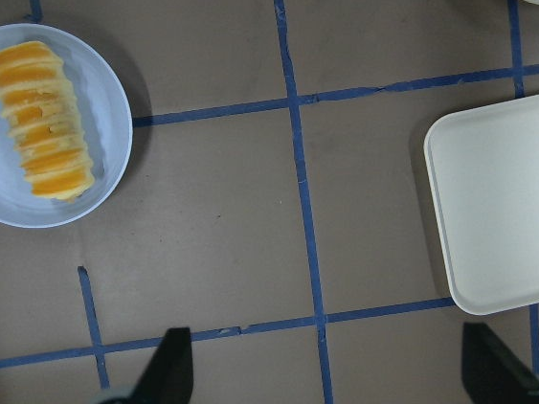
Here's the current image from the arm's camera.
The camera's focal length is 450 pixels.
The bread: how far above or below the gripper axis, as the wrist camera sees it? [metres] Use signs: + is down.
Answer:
-0.104
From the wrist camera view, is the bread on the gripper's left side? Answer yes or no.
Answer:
Yes
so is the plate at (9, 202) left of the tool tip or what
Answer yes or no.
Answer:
Yes
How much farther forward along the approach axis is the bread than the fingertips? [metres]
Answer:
0.262
